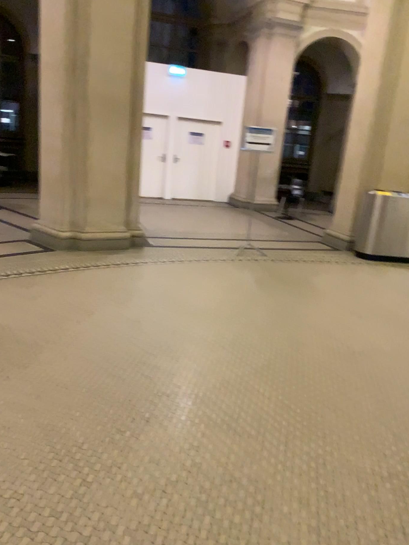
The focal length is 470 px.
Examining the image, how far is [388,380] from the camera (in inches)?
132

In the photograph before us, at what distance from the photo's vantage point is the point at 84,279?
4.75 m

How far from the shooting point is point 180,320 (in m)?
4.03

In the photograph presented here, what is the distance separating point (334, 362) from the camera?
3.52 metres

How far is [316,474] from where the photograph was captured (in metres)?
2.28

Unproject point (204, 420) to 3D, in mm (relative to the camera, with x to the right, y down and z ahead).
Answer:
(2, 822, 2621)

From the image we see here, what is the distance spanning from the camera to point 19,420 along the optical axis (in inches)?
96.8

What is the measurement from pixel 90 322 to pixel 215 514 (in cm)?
215

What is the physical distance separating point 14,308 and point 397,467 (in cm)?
303

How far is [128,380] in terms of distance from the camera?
2968mm

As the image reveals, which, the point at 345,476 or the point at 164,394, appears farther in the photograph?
the point at 164,394

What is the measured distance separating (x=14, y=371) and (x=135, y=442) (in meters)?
1.04

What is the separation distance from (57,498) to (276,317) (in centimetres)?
274

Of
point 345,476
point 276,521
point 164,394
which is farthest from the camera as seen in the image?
point 164,394

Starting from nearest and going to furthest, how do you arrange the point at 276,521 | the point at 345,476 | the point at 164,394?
the point at 276,521 → the point at 345,476 → the point at 164,394

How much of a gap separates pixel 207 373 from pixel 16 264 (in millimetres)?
2713

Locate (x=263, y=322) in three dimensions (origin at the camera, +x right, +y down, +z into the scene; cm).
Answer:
(52, 44, 420)

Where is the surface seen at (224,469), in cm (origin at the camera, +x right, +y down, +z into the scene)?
(10, 94, 225)

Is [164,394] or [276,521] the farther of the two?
[164,394]

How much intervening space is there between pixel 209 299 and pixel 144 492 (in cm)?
267

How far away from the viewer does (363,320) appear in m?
4.53

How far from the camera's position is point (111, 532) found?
6.04ft
